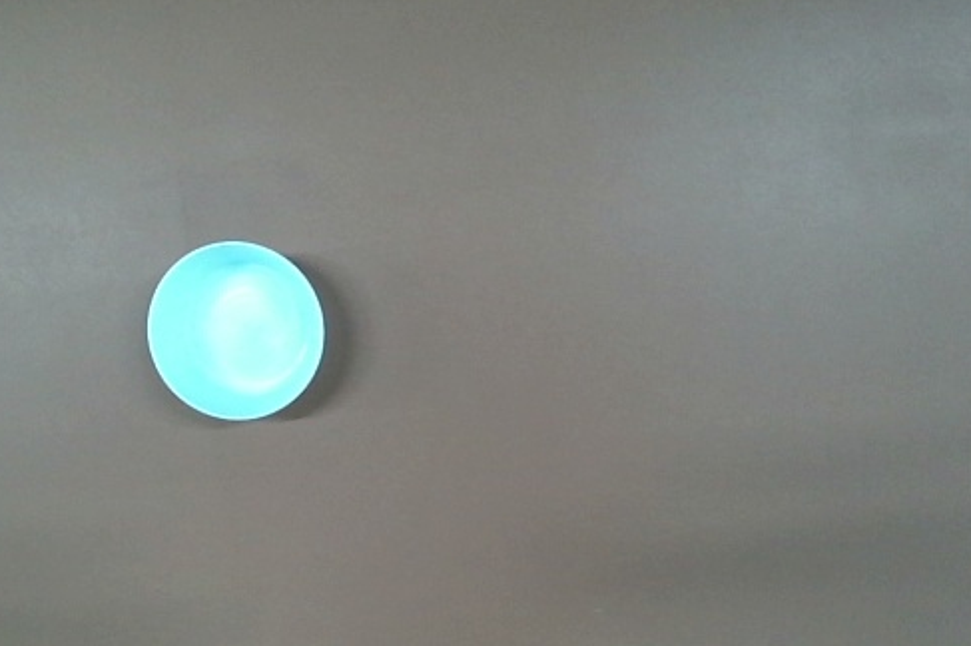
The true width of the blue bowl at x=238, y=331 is 12.1 cm.
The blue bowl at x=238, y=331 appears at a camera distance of 56.0 cm.
